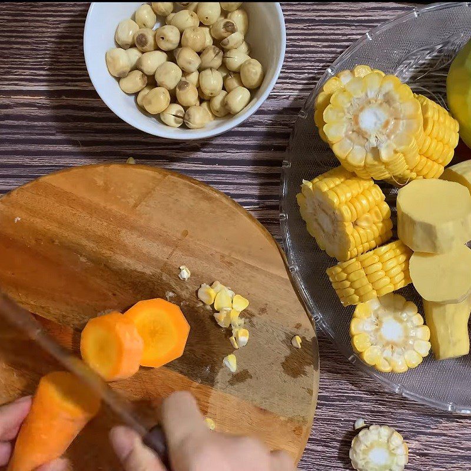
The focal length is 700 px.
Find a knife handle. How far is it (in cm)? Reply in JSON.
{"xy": [158, 443], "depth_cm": 40.1}
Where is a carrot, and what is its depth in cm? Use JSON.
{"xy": [112, 346], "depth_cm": 41.2}
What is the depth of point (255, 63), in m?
0.43
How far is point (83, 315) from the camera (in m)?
0.44
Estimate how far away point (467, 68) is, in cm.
41.0
